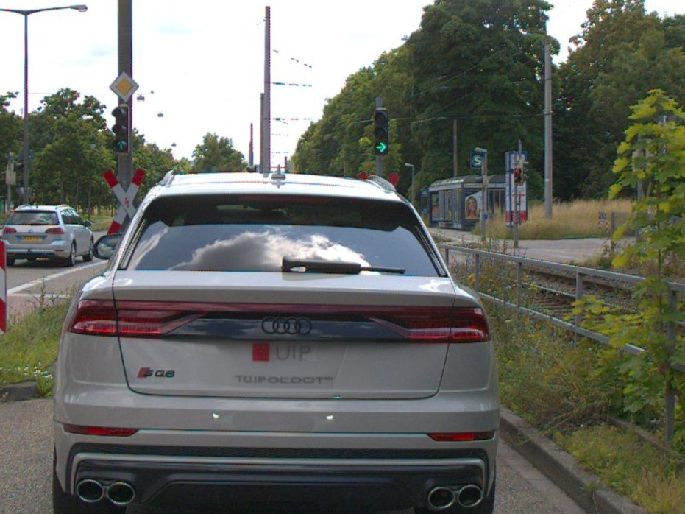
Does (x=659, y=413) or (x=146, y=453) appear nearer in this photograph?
(x=146, y=453)

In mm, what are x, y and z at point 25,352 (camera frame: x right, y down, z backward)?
(-2916, 832, -10855)

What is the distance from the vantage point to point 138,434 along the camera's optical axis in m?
4.65

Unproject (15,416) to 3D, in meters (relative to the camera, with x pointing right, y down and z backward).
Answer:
(-2.47, 1.15, -8.92)

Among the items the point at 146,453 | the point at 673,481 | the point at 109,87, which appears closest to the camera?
the point at 146,453

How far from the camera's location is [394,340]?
4793 millimetres

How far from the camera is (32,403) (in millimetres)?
9321

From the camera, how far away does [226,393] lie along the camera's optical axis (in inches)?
183

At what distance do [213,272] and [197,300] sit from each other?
0.13 m

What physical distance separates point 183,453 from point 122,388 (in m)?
0.34

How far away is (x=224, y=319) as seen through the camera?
4731 millimetres

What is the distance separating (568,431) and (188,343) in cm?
377

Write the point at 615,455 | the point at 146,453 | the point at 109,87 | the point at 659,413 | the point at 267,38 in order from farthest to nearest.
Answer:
the point at 267,38 → the point at 109,87 → the point at 659,413 → the point at 615,455 → the point at 146,453

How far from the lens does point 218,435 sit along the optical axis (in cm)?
461

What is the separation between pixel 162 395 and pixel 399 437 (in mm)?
937

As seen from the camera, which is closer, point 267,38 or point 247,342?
point 247,342

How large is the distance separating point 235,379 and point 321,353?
0.35 metres

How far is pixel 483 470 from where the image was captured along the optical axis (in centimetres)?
473

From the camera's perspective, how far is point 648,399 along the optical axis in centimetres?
766

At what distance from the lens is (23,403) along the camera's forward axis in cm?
933

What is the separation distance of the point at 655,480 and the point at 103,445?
2.98m

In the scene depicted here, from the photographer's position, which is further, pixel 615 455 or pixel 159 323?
pixel 615 455

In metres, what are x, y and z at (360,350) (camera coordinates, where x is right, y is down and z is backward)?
(0.07, 0.35, -4.74)
